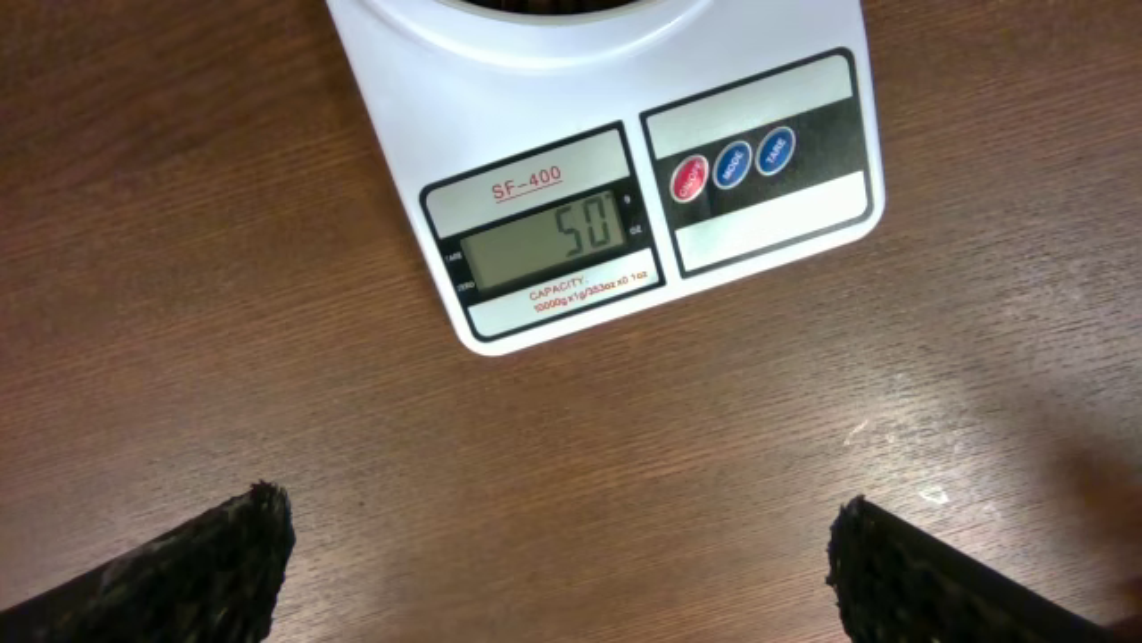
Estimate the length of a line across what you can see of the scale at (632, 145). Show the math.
True size ≈ 15.9 cm
Opposite edges: (393, 177), (882, 177)
Size in the image = 882 - 393 = 489 px
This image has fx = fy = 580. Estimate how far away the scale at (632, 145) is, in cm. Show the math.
Distance from the camera = focal length * true size / size in the image = 580 * 15.9 / 489 = 18.9 cm
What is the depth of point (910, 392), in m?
0.23
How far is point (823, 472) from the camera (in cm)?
23.1
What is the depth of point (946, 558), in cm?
7.3
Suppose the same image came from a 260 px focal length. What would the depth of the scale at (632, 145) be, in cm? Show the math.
Distance from the camera = focal length * true size / size in the image = 260 * 15.9 / 489 = 8.5 cm
